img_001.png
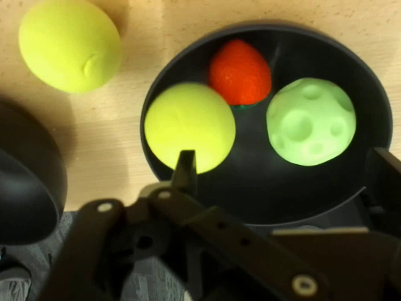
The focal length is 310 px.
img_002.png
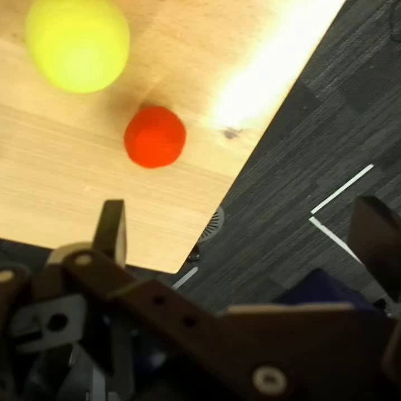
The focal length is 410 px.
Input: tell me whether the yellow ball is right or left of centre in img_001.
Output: left
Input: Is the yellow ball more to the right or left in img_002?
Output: left
